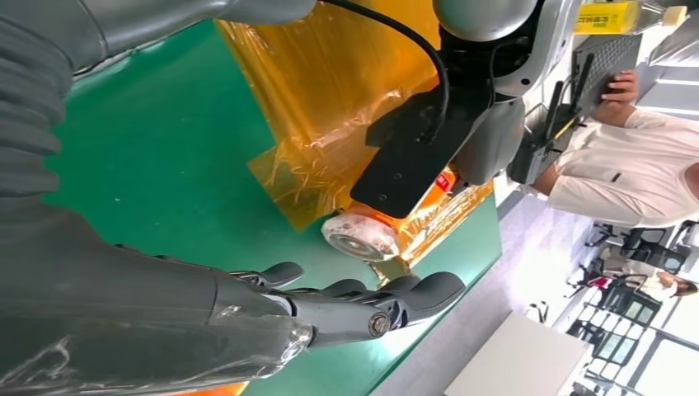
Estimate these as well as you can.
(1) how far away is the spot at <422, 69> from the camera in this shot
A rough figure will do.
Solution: The depth is 14 inches.
